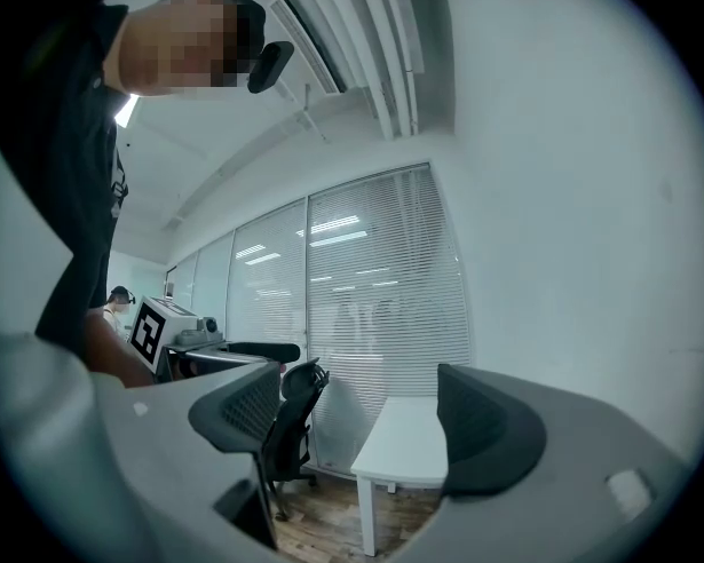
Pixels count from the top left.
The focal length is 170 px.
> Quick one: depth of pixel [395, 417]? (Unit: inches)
27.9in or so.
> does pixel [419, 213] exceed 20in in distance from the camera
yep
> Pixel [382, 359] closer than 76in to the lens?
yep
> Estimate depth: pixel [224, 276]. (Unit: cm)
Close to 182.0cm.
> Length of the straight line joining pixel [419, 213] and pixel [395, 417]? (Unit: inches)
I get 49.9in.
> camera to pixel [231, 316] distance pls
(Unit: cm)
164.0cm, roughly.
